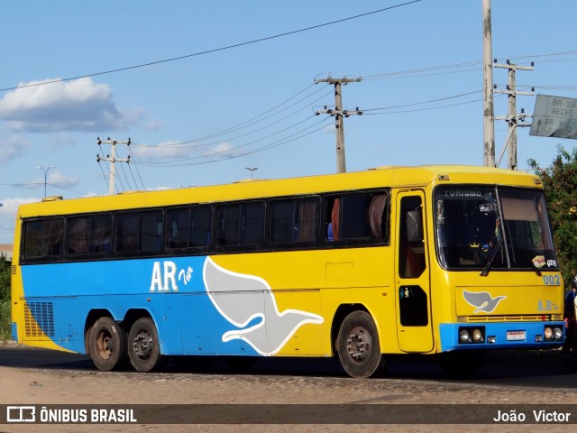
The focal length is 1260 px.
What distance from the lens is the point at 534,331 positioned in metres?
19.3

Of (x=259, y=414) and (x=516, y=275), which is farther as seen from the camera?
(x=516, y=275)

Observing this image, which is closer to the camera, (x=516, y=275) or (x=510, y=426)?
(x=510, y=426)

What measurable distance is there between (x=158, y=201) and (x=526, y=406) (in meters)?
11.5

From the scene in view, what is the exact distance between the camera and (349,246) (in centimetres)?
2047

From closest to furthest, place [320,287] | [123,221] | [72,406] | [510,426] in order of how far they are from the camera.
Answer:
1. [510,426]
2. [72,406]
3. [320,287]
4. [123,221]

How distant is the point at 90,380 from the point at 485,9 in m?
14.2

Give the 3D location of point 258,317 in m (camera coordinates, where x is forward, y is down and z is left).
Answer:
(22.16, 1.78, 0.53)

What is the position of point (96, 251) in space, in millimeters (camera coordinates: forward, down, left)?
(25547, 703, 3882)

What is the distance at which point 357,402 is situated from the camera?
16.3 meters

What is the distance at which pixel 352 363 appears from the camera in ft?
66.7

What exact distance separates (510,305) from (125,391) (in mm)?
6083

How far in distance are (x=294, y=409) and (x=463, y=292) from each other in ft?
13.4

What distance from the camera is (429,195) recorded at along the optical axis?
63.2 feet

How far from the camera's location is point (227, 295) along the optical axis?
894 inches

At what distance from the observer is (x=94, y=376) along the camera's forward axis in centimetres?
2270

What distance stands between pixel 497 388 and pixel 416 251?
3.23 metres

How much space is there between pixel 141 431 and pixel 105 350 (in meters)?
11.3

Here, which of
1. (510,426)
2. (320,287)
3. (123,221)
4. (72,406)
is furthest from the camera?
(123,221)

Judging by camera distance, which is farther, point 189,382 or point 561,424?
point 189,382

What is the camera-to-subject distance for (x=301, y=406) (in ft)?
53.2

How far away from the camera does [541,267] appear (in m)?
19.6

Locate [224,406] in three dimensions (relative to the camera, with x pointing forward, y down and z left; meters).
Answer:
(16.70, 2.51, 0.85)
